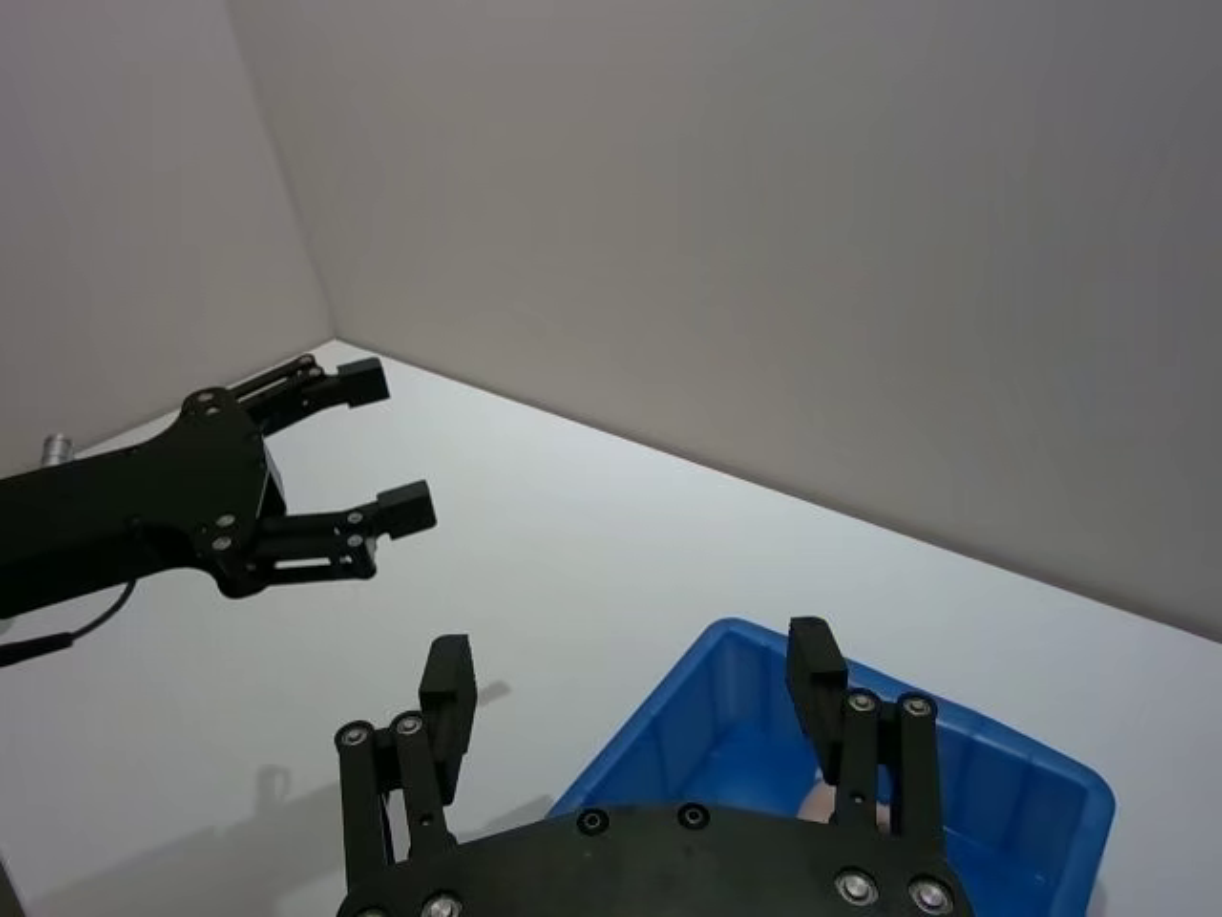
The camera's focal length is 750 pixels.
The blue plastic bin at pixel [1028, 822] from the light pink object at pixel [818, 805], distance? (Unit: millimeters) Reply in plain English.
Estimated: 84 mm.
